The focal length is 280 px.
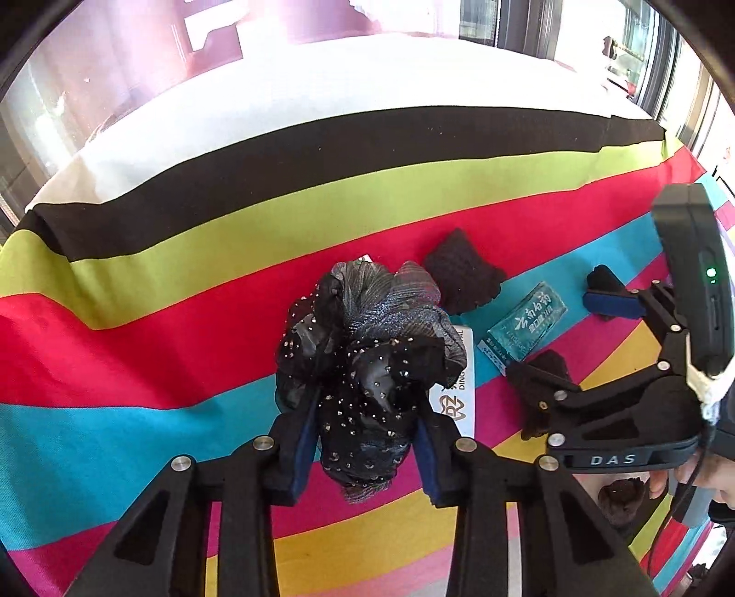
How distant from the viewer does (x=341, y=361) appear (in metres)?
0.122

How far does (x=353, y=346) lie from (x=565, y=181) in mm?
297

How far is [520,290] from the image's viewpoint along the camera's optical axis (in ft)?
0.703

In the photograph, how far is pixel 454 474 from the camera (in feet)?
0.235

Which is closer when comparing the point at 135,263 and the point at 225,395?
the point at 135,263

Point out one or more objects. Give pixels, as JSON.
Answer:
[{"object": "black sequinned mesh scrunchie", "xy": [368, 363]}]

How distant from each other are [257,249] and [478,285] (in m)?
0.157

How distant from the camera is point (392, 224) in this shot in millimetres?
206

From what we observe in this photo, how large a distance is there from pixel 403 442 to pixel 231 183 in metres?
0.178

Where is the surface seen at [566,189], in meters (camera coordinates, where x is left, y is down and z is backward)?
(-0.226, -0.141, -0.232)

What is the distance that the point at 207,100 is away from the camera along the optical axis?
12.0 cm

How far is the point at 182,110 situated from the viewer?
0.385 ft

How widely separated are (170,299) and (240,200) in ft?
0.271

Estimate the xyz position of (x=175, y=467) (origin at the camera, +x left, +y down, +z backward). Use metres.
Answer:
(0.056, 0.045, -0.062)

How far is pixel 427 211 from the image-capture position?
210 mm

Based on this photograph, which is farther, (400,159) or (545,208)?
(545,208)

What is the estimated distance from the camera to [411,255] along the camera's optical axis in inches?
8.33

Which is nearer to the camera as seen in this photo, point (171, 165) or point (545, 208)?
point (171, 165)
